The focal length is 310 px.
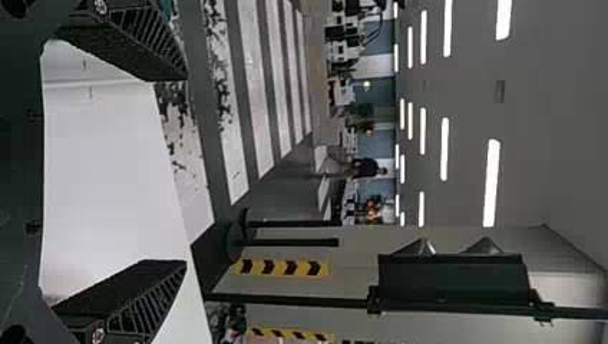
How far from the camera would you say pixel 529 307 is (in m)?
1.458

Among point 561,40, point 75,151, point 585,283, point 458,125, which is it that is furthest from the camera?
point 458,125

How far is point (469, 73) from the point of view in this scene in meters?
4.594

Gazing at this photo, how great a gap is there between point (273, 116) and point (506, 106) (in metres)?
2.672

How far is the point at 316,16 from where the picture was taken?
6754 mm

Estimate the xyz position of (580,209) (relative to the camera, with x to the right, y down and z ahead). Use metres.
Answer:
(2.089, 0.299, 2.334)

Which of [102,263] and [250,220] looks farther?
[250,220]

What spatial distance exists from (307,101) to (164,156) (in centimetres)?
577.8

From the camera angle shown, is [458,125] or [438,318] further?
[458,125]

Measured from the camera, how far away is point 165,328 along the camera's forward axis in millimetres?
578

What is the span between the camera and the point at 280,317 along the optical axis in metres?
2.629

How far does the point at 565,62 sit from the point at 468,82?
2290mm

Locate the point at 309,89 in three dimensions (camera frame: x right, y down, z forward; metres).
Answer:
(0.099, -1.659, 6.362)

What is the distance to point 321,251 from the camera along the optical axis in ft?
8.859

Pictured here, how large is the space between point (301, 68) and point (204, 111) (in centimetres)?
379.3

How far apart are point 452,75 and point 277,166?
368.7 centimetres

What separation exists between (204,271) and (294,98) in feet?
11.503

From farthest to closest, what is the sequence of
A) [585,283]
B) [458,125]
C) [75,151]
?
1. [458,125]
2. [585,283]
3. [75,151]

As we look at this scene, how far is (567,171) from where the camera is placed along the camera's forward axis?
245.6cm

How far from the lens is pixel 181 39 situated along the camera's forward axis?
1949mm

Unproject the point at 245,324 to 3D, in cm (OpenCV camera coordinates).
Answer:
(-49.6, 131.6, 263.8)

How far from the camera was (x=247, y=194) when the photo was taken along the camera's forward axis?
9.761ft
